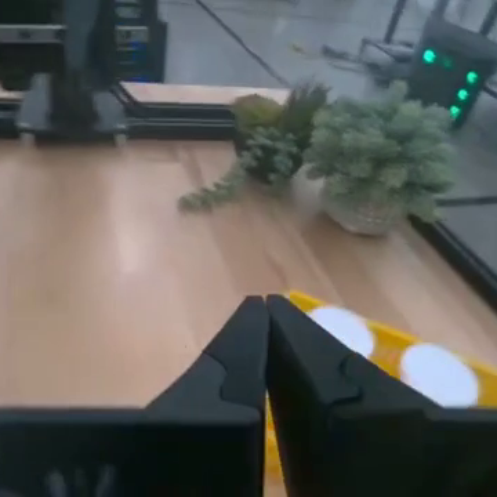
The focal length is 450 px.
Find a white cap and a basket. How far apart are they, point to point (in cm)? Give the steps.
White cap: at (338, 319), depth ≈ 28.5 cm
Basket: at (394, 340), depth ≈ 30.1 cm
Difference across the image ≈ 4.5 cm
Depth difference = 30.1 − 28.5 = 1.6 cm
Total distance = √(difference across the image² + depth difference²) = √(4.5² + 1.6²) = 4.8 cm
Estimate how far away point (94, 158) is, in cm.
51.7
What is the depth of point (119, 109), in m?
0.565
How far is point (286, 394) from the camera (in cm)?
8.1
